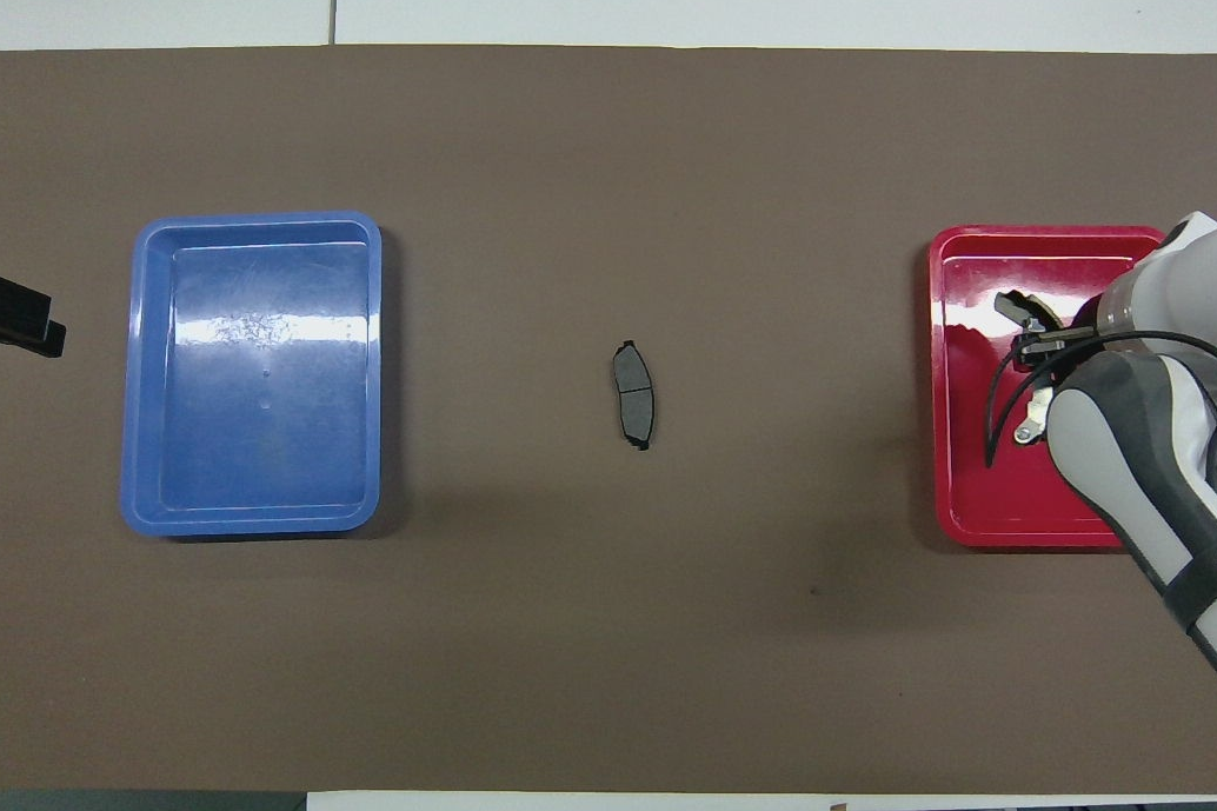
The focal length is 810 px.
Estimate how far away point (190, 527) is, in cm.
81.4
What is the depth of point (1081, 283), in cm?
87.1
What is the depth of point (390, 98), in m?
0.895
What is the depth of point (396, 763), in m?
0.814
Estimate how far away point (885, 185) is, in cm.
88.4
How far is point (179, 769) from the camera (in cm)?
81.1
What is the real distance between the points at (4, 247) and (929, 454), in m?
1.026
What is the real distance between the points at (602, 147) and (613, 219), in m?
0.084
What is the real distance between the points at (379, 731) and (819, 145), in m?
0.771
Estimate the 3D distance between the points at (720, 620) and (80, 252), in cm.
80.0
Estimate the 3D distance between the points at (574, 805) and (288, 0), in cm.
92.9
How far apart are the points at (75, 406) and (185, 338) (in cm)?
13.3
